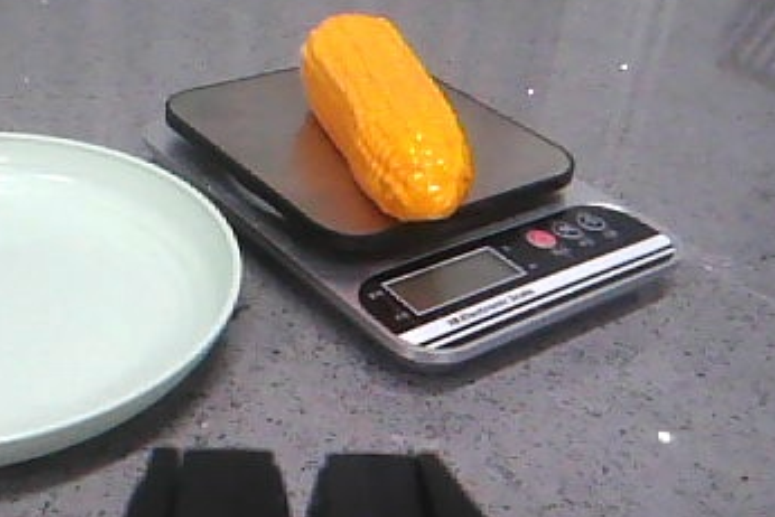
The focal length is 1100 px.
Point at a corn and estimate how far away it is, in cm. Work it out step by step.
Position in the image: (377, 101)
Edges: (338, 148), (438, 85)
Span in pixels = √((438 - 338)² + (148 - 85)²) = 118 px
True span ≈ 4.6 cm
Depth = focal length · true span / span in pixels = 1100 · 4.6 / 118 = 42.9 cm
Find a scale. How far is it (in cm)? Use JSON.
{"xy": [536, 251], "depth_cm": 43.0}
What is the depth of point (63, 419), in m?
0.31
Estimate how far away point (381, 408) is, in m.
0.37
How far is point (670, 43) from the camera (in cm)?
67.9
